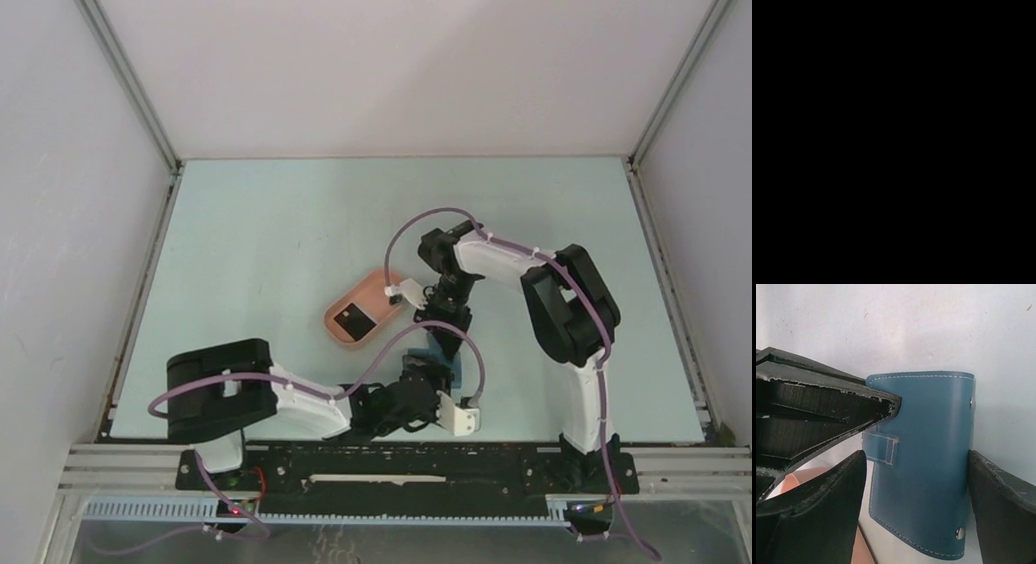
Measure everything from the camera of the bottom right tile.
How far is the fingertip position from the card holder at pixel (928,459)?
0.008 m

